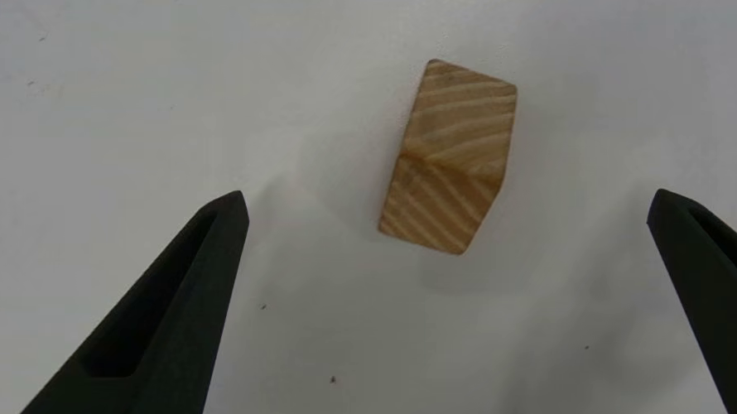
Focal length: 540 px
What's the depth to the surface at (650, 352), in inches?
5.8

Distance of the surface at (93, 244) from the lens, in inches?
6.2

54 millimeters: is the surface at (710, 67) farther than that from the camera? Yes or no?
Yes.

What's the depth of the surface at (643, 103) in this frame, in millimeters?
137

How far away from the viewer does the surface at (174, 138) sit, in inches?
5.9

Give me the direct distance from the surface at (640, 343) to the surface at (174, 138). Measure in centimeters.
14.3

